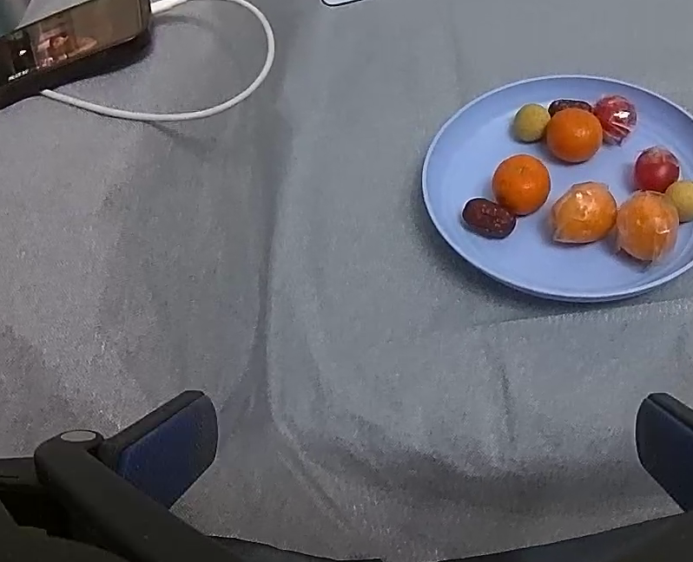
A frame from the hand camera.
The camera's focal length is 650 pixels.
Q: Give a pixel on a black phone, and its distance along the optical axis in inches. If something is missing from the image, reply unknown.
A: (32, 59), 13.2in
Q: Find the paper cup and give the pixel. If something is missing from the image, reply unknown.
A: unknown
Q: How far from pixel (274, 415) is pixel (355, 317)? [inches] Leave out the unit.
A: 3.0
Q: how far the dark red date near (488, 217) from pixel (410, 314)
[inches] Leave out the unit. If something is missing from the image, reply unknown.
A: 3.0
